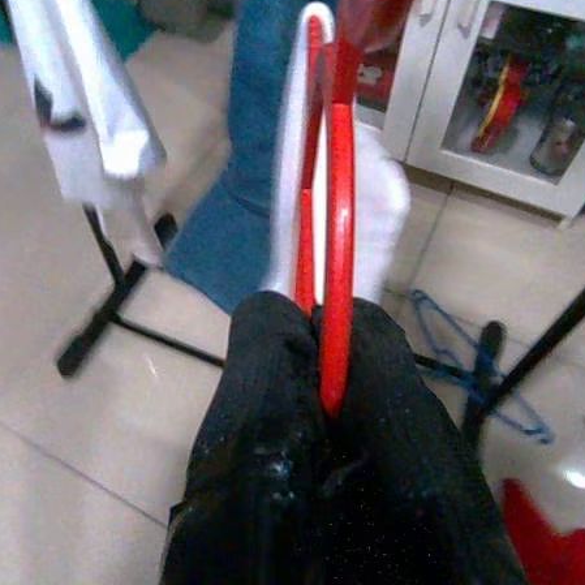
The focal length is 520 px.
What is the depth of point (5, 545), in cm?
76.3
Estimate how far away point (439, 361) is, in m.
0.932
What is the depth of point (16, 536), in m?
0.769
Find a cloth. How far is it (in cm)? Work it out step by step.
Position in the image: (100, 136)
Edges: (40, 123), (136, 93)
Span in the image = sqrt((136 - 40)^2 + (123 - 93)^2) = 101 px
Physical span ≈ 8.7 cm
Depth = focal length * physical span / span in the image = 520 * 8.7 / 101 = 44.8 cm
